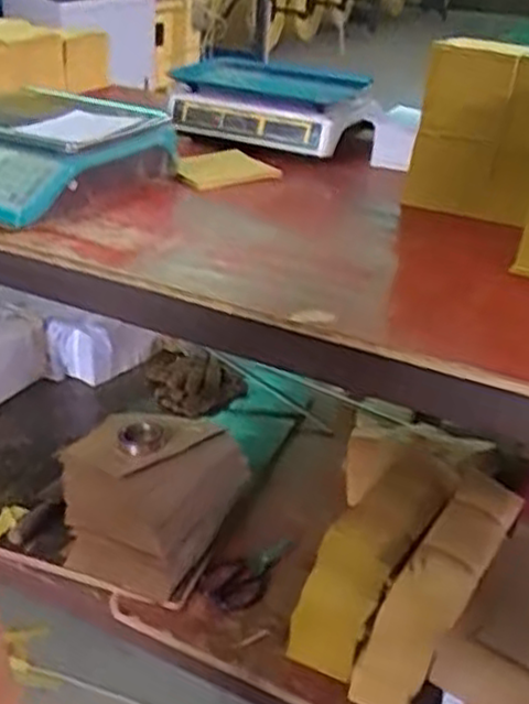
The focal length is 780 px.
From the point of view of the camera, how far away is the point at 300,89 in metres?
1.378

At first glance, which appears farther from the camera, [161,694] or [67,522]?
[161,694]

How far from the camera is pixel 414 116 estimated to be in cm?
132.8

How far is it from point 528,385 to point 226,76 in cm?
91.2

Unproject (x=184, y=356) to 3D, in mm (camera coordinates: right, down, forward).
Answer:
(-173, 9, 1690)

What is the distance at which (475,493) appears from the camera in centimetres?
107.4

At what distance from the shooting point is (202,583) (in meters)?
1.175

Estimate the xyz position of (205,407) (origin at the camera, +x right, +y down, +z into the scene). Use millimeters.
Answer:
(-116, 108, 1534)

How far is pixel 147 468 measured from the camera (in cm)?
121.1

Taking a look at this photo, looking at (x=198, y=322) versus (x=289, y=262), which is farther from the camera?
(x=289, y=262)

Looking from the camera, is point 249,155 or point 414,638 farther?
point 249,155

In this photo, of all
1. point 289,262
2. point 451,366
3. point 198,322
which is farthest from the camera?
point 289,262

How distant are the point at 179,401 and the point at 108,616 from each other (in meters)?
0.505

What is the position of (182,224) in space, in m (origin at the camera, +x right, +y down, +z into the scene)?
(-0.108, -0.167, 1.023)

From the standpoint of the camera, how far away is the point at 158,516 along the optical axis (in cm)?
114.2

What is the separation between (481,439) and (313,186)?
0.459 m

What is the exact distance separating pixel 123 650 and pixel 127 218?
2.690 feet

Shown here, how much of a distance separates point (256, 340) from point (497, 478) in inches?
19.96

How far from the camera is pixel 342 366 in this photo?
80.0 cm

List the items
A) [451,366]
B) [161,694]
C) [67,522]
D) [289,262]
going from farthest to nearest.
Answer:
1. [161,694]
2. [67,522]
3. [289,262]
4. [451,366]

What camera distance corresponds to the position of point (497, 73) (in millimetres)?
1013

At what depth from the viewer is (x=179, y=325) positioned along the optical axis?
87.2 centimetres

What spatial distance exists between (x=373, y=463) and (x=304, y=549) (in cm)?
17.8
